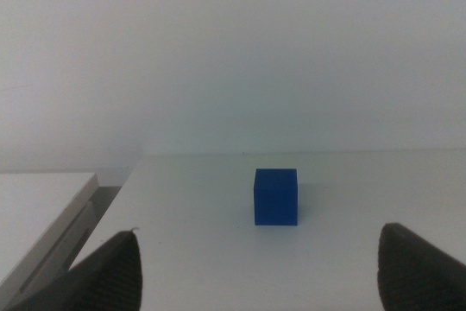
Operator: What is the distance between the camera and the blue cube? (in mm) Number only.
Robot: 436
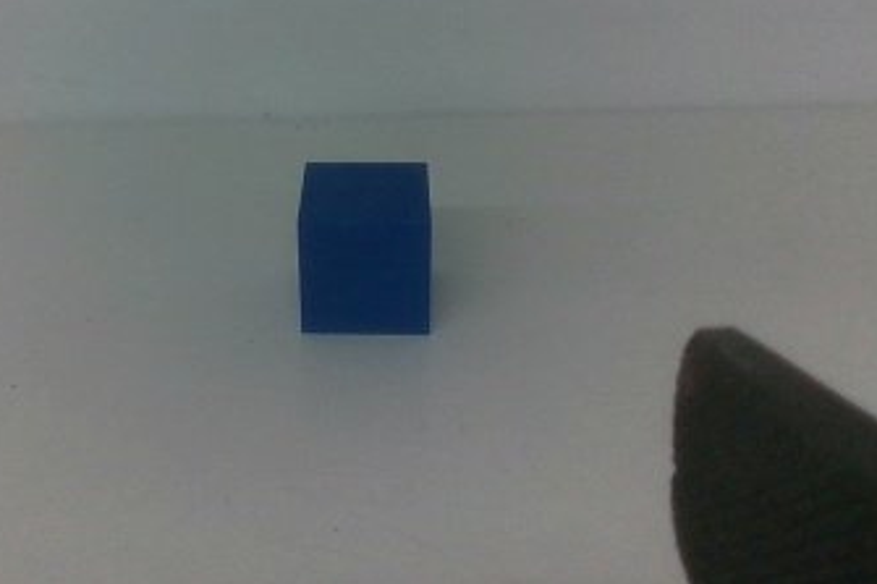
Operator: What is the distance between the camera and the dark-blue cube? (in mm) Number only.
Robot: 436
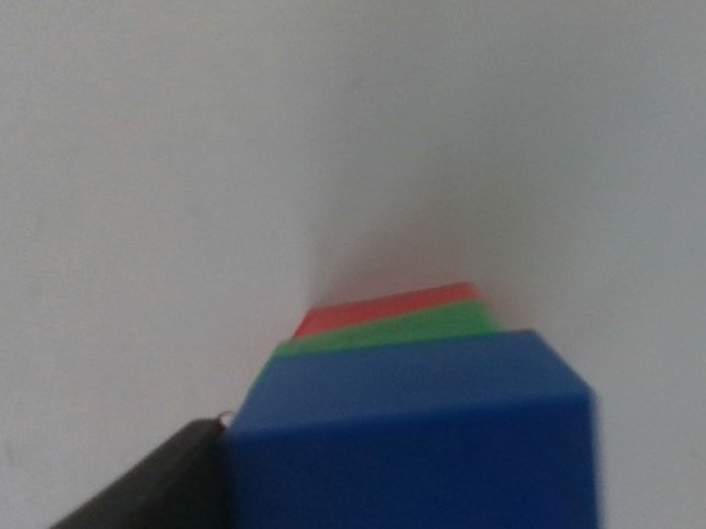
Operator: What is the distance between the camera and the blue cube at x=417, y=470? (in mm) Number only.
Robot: 124
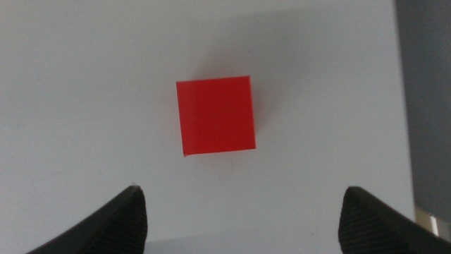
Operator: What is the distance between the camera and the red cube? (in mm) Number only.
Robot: 212
